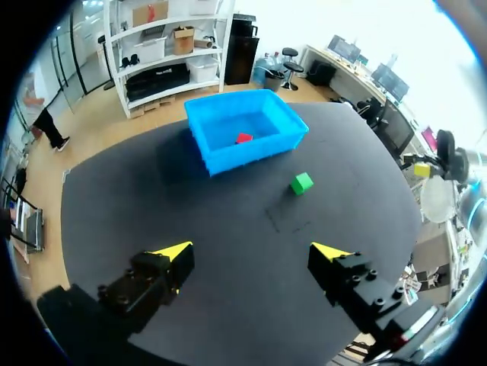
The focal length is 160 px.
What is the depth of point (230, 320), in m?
0.188
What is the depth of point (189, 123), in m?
0.357
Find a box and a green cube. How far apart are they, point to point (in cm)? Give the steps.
Box: pixel (243, 157), depth ≈ 29.7 cm
Green cube: pixel (302, 183), depth ≈ 29.5 cm
Gap in the image plane ≈ 12.2 cm
Depth gap = 29.7 − 29.5 = 0.2 cm
Total distance = √(gap in the image plane² + depth gap²) = √(12.2² + 0.2²) = 12.2 cm
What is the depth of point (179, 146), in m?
0.322
